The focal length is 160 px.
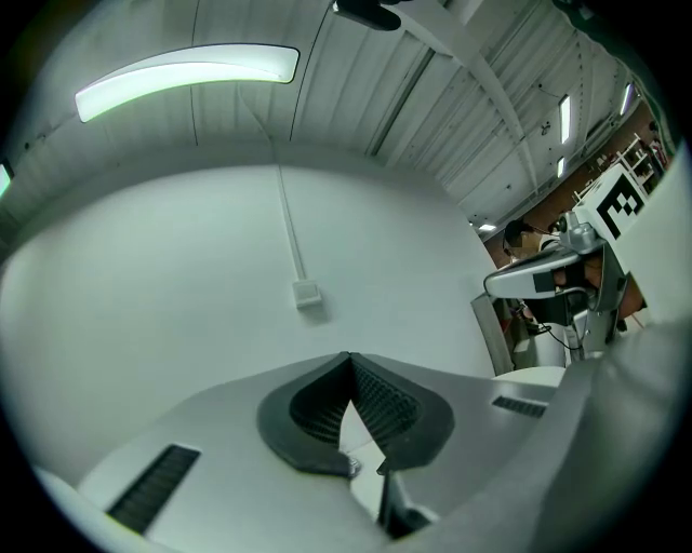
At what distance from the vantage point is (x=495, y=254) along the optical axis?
159.07 inches

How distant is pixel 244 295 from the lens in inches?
19.36

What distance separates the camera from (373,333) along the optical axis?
1.958ft

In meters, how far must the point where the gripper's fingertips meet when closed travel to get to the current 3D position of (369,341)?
0.510

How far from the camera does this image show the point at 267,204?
68.2 centimetres

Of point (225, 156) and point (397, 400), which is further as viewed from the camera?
point (225, 156)

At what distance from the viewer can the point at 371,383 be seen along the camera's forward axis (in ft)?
0.264

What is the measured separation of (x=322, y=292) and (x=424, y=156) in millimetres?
1941

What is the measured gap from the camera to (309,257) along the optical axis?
64.1 centimetres

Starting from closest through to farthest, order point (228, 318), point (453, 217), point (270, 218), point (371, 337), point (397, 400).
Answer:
point (397, 400)
point (228, 318)
point (371, 337)
point (270, 218)
point (453, 217)

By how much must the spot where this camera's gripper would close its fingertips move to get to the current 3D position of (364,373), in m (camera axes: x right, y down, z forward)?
(0.003, 0.005, -0.022)

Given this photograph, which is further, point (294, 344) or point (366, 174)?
point (366, 174)

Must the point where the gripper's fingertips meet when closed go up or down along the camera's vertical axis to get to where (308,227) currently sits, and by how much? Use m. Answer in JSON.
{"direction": "up", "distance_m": 0.269}

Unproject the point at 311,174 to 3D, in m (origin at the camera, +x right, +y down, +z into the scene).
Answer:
(-0.212, -0.619, 0.895)

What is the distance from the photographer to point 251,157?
796 mm

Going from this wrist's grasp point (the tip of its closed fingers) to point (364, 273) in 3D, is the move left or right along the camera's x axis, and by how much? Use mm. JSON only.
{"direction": "right", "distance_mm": 72}

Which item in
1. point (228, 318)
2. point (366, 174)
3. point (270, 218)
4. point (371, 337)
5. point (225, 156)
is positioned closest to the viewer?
point (228, 318)

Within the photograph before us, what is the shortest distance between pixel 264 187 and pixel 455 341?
4.190 feet

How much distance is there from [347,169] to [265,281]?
1005mm

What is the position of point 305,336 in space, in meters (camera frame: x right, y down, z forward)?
(-0.135, 0.202, 0.508)

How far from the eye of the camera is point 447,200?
5.220 ft

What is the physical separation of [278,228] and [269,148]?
0.758 m

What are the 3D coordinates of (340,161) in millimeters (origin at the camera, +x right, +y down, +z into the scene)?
(-49, -865, 1089)

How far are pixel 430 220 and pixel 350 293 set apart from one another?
0.976m

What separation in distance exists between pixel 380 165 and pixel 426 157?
0.747 meters

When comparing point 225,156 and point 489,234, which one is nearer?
point 225,156

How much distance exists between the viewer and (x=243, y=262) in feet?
1.757
